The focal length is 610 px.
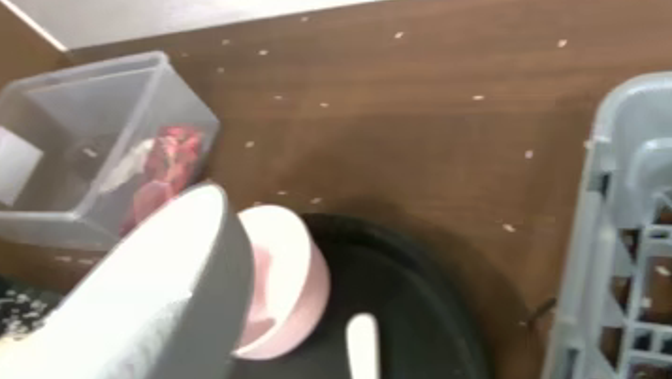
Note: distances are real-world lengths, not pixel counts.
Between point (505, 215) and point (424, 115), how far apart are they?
5.24 inches

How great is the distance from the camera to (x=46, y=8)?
0.942 metres

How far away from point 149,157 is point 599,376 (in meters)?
0.446

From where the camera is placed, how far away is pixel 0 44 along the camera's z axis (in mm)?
968

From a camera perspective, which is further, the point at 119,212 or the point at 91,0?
the point at 91,0

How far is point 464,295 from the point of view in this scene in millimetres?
406

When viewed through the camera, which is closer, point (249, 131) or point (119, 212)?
point (119, 212)

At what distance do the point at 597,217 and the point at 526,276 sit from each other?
0.376 feet

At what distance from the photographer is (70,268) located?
678 mm

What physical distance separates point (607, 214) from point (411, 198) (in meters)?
0.197

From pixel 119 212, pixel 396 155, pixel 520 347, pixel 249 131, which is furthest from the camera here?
pixel 249 131

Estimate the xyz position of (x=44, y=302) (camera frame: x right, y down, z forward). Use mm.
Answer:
(-309, 120, 659)

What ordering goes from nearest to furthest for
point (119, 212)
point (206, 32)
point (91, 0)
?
point (119, 212), point (206, 32), point (91, 0)

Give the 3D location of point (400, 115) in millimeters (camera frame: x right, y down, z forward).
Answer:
(57, -64, 536)

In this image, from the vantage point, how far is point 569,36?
48.2cm

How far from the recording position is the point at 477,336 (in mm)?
376

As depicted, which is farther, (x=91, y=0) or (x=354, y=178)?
(x=91, y=0)

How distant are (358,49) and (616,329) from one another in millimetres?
384

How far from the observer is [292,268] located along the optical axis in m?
0.450

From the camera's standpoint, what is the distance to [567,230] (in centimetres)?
39.2

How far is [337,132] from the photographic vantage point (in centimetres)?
56.7

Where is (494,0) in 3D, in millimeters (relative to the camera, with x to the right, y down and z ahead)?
(143, -169, 551)

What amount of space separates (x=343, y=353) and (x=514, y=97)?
0.237m
